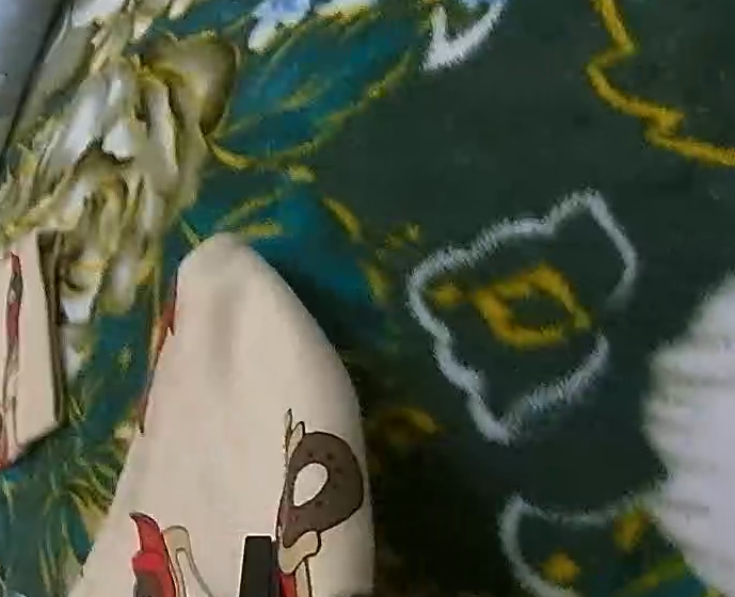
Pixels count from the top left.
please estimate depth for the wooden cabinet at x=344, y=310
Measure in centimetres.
no wooden cabinet visible

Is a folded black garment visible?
no

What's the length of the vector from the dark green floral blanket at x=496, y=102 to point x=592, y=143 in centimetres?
2.9

